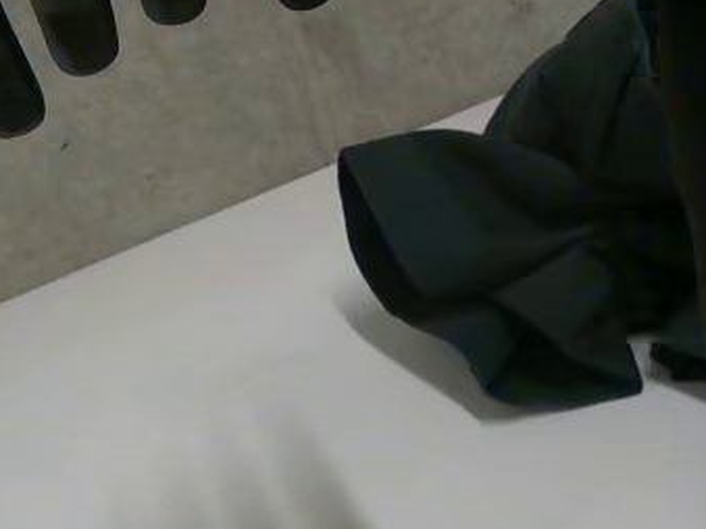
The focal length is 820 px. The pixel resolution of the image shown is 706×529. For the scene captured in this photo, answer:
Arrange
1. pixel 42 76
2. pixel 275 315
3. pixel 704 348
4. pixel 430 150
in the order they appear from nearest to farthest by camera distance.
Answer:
pixel 704 348 < pixel 430 150 < pixel 275 315 < pixel 42 76

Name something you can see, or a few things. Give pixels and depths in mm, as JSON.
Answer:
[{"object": "shorts", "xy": [515, 257], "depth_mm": 339}]

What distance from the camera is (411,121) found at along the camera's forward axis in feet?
2.499

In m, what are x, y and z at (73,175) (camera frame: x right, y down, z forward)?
(-0.231, -0.073, 0.675)

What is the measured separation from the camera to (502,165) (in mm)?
360

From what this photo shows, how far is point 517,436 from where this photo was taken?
1.043 ft

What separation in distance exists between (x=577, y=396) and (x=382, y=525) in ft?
0.313

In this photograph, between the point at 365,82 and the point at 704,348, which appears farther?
the point at 365,82

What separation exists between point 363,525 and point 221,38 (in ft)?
1.613

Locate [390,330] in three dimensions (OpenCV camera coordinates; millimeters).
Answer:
(19, 35, 425)

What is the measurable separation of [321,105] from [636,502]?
523 mm

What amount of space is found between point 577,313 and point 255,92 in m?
0.454

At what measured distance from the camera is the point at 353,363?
15.97 inches

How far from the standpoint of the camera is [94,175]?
68.1 centimetres

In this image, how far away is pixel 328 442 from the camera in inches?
13.80

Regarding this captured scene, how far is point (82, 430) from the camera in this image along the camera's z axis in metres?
0.427

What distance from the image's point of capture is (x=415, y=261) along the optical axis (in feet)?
1.134

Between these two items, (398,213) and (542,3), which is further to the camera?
(542,3)
